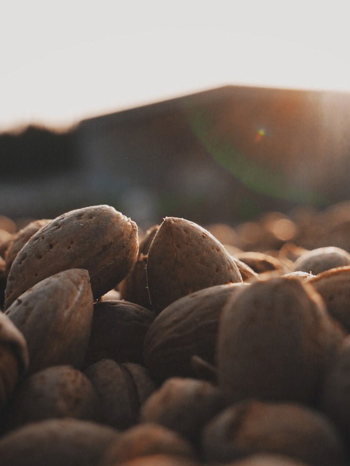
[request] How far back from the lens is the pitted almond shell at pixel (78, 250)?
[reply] Around 174 mm.
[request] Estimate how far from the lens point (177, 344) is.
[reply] Around 164 mm.
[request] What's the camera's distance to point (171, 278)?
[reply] Around 173 mm.
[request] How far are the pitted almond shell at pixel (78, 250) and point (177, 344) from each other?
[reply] Around 31 mm.
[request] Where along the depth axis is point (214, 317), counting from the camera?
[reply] Around 164 mm.
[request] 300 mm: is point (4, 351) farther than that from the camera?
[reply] No.
